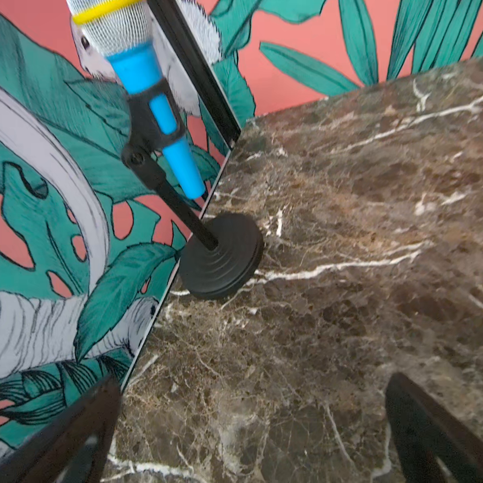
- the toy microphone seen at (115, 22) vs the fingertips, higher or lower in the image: Higher.
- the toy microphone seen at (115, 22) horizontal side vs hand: Left.
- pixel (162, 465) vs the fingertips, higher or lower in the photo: Lower.
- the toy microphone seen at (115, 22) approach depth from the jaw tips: 6 inches.
